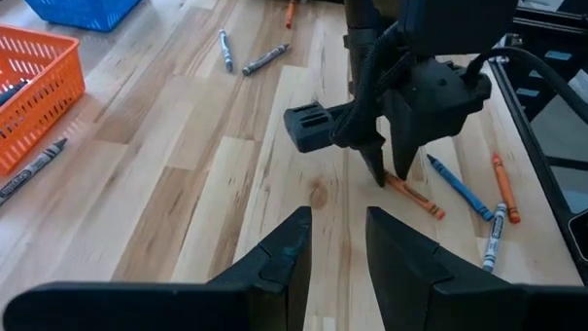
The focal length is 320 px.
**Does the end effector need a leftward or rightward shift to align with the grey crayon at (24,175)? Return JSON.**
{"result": "left"}

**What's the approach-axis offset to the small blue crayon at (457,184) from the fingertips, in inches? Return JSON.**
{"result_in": 8.2}

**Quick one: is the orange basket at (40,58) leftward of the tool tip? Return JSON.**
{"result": true}

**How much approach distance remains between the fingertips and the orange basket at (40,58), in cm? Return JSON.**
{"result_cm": 25.9}

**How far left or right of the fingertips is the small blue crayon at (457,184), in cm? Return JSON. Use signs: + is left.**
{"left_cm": -14.1}

